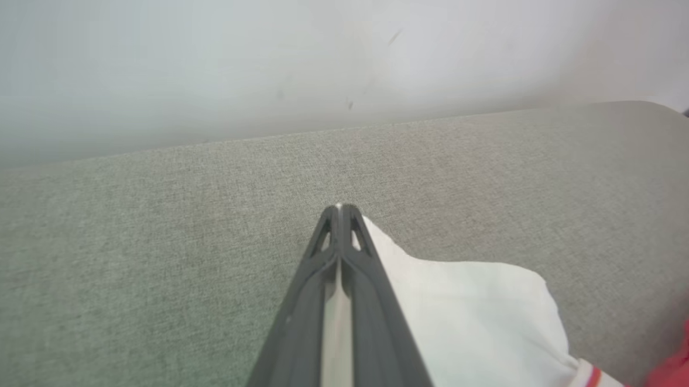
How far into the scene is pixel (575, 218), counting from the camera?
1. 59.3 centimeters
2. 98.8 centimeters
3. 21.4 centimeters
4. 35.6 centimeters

3.

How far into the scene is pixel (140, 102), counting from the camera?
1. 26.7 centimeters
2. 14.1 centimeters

1.

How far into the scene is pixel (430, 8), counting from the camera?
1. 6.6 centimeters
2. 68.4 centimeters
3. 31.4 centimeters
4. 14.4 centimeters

3.

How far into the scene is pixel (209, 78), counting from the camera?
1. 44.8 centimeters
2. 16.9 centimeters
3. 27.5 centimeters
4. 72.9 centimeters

3.

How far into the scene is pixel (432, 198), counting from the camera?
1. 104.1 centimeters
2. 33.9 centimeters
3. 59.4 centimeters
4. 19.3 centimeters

4.

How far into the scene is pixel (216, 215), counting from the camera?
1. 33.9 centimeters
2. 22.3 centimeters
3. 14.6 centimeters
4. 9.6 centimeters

3.

